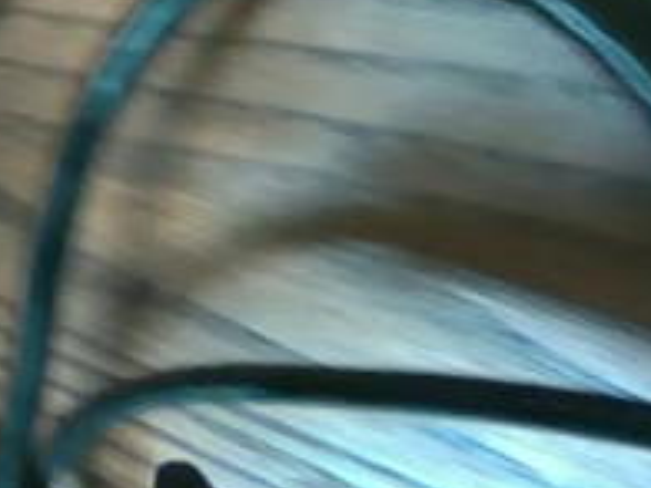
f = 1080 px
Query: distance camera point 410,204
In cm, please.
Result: Around 11.9 centimetres
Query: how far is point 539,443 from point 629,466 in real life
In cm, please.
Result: Around 0.8 centimetres
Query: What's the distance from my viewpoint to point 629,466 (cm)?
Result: Around 12.0 centimetres
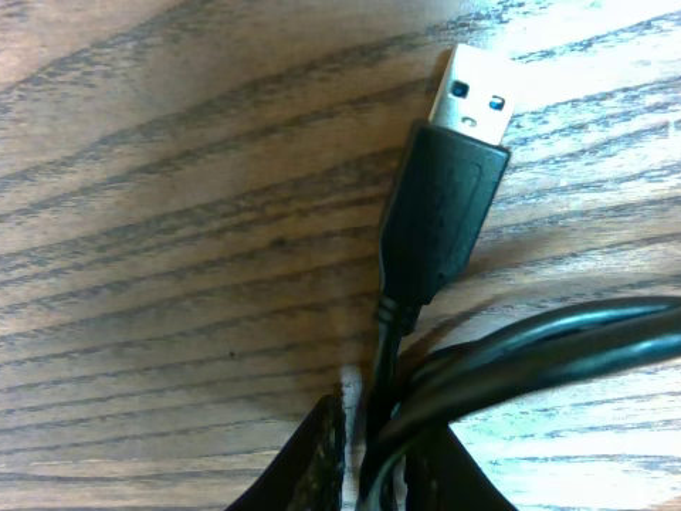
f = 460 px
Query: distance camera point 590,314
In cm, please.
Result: Around 8.1 centimetres
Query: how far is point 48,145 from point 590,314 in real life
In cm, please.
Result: Around 10.1 centimetres
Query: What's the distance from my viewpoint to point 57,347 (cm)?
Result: Around 9.8 centimetres
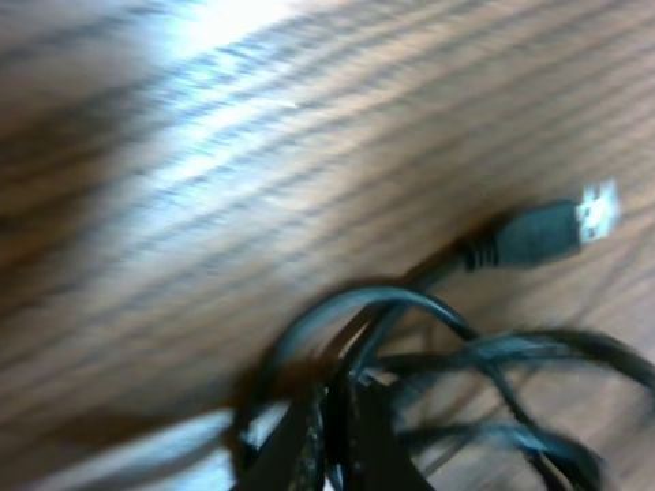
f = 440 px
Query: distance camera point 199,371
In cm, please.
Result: Around 9.1 centimetres
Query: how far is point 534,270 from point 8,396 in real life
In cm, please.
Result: Around 13.5 centimetres
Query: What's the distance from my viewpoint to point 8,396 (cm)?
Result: Around 7.5 centimetres
